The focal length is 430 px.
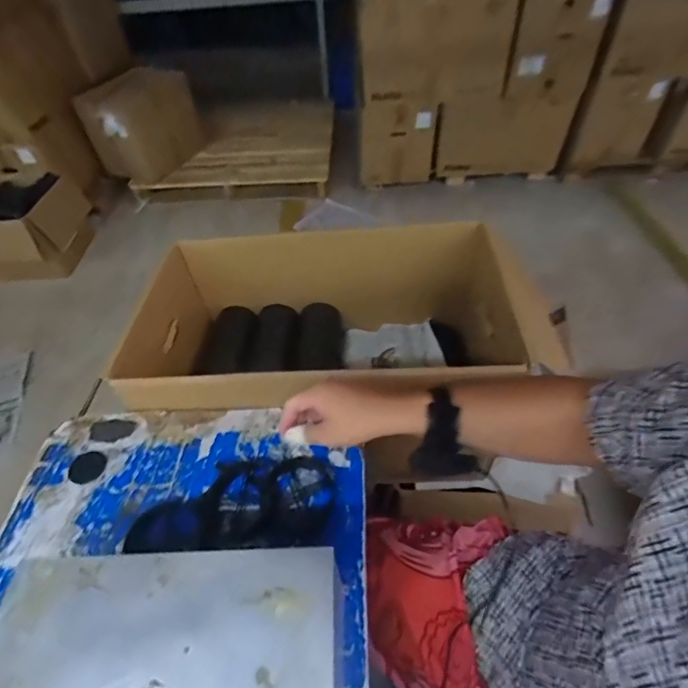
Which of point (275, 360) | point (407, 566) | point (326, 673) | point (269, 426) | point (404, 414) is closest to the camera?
point (326, 673)

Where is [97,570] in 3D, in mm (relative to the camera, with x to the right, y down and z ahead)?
(-230, 210, 400)

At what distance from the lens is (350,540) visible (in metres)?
0.56

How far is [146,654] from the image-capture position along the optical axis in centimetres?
35.8

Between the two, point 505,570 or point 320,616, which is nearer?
point 320,616

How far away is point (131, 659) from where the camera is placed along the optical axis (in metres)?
0.36

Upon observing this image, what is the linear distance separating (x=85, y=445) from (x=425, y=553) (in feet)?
1.75

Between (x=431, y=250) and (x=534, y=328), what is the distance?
119.0 centimetres

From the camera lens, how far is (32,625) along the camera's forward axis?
376 millimetres

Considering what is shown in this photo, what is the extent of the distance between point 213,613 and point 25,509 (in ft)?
1.37

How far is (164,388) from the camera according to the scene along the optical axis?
0.67 metres

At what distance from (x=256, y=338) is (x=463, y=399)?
2.259 feet

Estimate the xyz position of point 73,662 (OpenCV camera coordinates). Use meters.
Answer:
(-0.226, 0.266, 0.359)

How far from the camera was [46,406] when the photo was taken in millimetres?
1819

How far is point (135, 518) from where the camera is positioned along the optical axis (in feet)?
1.92

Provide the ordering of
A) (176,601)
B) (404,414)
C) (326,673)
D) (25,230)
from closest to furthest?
(326,673), (176,601), (404,414), (25,230)

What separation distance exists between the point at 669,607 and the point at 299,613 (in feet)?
0.87

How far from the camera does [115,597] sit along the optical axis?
1.259ft

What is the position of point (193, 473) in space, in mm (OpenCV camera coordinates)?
(-222, 191, 633)

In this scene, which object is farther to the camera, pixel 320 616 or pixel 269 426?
pixel 269 426

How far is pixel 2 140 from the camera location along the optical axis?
215.0 cm

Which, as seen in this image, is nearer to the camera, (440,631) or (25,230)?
(440,631)

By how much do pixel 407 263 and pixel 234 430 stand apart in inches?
20.92
